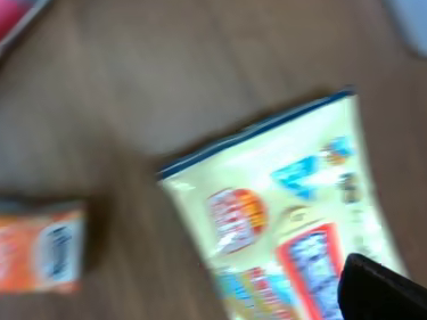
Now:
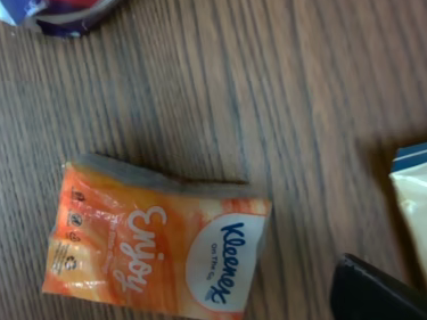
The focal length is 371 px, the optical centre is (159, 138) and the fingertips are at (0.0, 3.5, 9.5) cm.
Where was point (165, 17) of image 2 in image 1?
[7, 94]
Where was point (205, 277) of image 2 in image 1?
[46, 263]
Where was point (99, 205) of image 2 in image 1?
out of view
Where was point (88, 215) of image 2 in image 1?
out of view
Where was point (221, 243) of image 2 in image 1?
[53, 240]
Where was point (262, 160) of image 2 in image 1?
[87, 179]
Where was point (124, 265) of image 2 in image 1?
out of view
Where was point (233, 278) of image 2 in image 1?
[65, 261]
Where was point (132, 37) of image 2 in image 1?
out of view
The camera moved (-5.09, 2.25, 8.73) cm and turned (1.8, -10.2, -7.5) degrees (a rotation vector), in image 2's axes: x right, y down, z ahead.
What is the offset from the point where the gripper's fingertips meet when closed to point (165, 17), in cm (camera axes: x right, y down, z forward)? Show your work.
Same point in image 1: (7, 94)
Lens distortion: small
With the camera's turn undone = (7, 94) rotated by (-1.8, 10.2, 7.5) degrees = (86, 94)
Disparity in x = 86 - 165 = -79 px
Pixels from centre = 86 - 159 = -73 px
Depth = (focal length · move right - pixels from centre · move ahead) / disparity = (371 · (-5.09) - (-73) · 8.73) / (-79) = (-1888.39 - (-637.29)) / (-79) = -1251.1 / (-79) = 15.8 cm
Right of the camera = (x - centre x) · depth / focal length = (165 - 159) · 15.8 / 371 = 0.3 cm
Down from the camera = (y - centre y) · depth / focal length = (17 - 138) · 15.8 / 371 = -5.2 cm
Offset = (right, down, depth) - fingertips = (0.3, -5.2, 15.8) - (0.0, 3.5, 9.5) = (0.3, -8.7, 6.3) cm
Would the fingertips close on that exact spot? no
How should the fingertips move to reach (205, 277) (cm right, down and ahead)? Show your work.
Same point in image 1: (46, 263)
Lens distortion: small
With the camera's turn undone = (46, 263) rotated by (-1.8, 10.2, 7.5) degrees = (99, 260)
Disparity in x = 99 - 205 = -106 px
Pixels from centre = 99 - 159 = -60 px
Depth = (focal length · move right - pixels from centre · move ahead) / disparity = (371 · (-5.09) - (-60) · 8.73) / (-106) = (-1888.39 - (-523.8)) / (-106) = -1364.59 / (-106) = 12.9 cm
Right of the camera = (x - centre x) · depth / focal length = (205 - 159) · 12.9 / 371 = 1.6 cm
Down from the camera = (y - centre y) · depth / focal length = (277 - 138) · 12.9 / 371 = 4.8 cm
Offset = (right, down, depth) - fingertips = (1.6, 4.8, 12.9) - (0.0, 3.5, 9.5) = (1.6, 1.3, 3.4) cm
Would the fingertips close on that exact spot? no
